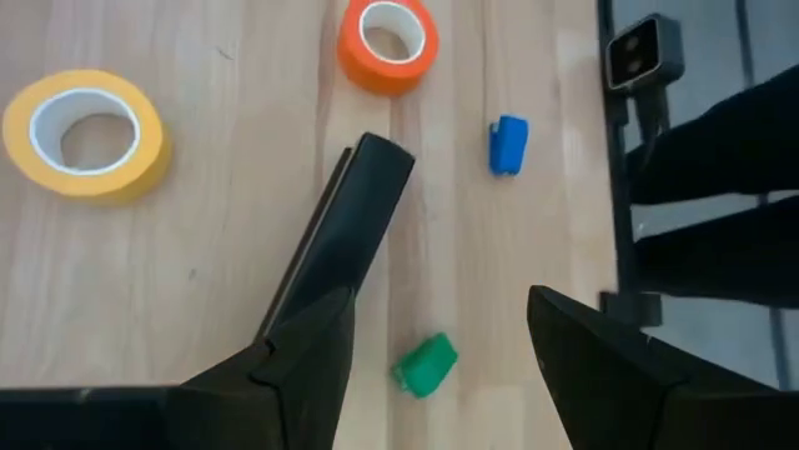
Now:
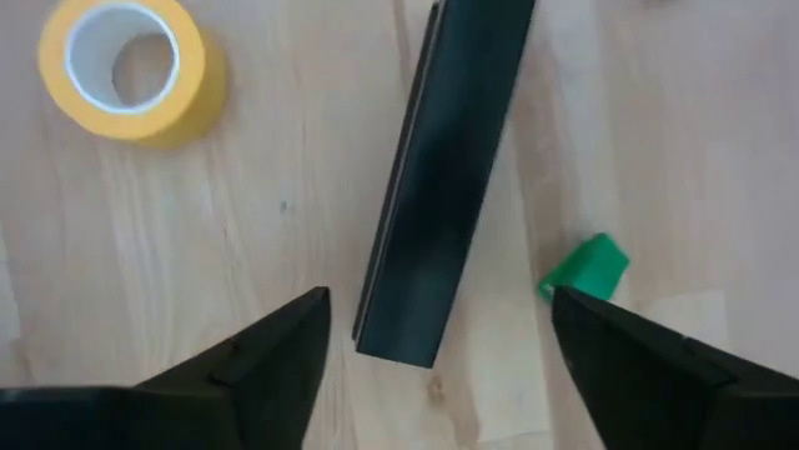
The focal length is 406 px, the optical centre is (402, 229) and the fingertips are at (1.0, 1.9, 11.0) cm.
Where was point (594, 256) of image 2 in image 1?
[434, 350]
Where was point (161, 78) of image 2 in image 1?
[114, 151]
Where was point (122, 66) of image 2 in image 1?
[72, 134]
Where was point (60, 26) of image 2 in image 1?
[34, 97]
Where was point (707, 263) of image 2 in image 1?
[512, 364]
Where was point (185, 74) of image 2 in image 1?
[140, 154]
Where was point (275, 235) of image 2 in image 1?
[177, 298]
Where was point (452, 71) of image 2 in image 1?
[349, 200]
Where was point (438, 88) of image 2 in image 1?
[338, 208]
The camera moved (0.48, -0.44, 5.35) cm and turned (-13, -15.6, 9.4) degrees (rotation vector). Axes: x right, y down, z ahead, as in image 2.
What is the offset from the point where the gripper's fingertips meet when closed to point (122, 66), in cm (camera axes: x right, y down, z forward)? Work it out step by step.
Same point in image 1: (72, 134)
Lens distortion: small
Without the rotation = (72, 134) rotated by (13, 15.6, -9.4) degrees = (196, 98)
Parallax in x = 196 - 122 = 74 px
Pixels from centre = 196 - 402 = -206 px
Depth = (focal length · move right - pixels from centre · move ahead) / parallax = (406 · 0.48 - (-206) · 5.35) / 74 = (194.88 - (-1102.1)) / 74 = 1296.98 / 74 = 17.5 cm
Right of the camera ≈ -12.2 cm
Down from the camera ≈ -7.2 cm
From the fingertips = (right, down, depth) - fingertips = (-12.2, -7.2, 17.5) - (1.0, 1.9, 11.0) = (-13.2, -9.1, 6.5) cm
Between the fingers? no
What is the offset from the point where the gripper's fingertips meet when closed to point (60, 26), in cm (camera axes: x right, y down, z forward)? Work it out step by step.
Same point in image 1: (34, 97)
Lens distortion: small
Without the rotation = (34, 97) rotated by (13, 15.6, -9.4) degrees = (159, 72)
Parallax in x = 159 - 60 = 99 px
Pixels from centre = 159 - 402 = -243 px
Depth = (focal length · move right - pixels from centre · move ahead) / parallax = (406 · 0.48 - (-243) · 5.35) / 99 = (194.88 - (-1300.05)) / 99 = 1494.93 / 99 = 15.1 cm
Right of the camera ≈ -12.9 cm
Down from the camera ≈ -7.6 cm
From the fingertips = (right, down, depth) - fingertips = (-12.9, -7.6, 15.1) - (1.0, 1.9, 11.0) = (-13.9, -9.5, 4.1) cm
Between the fingers? no
